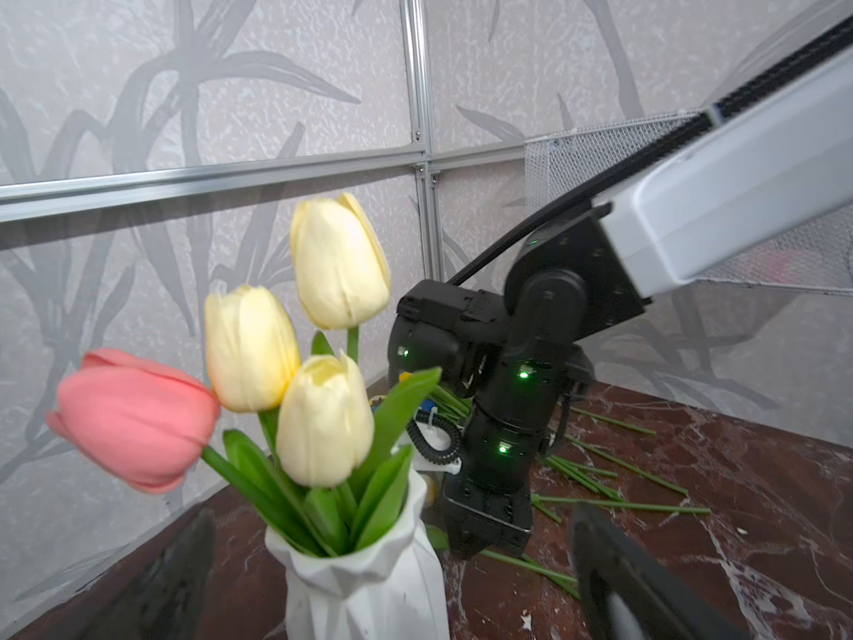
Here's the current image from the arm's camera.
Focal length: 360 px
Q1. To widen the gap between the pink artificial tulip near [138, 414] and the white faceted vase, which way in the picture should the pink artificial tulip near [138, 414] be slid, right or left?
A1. left

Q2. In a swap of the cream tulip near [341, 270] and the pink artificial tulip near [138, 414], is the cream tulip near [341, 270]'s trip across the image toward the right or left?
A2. left

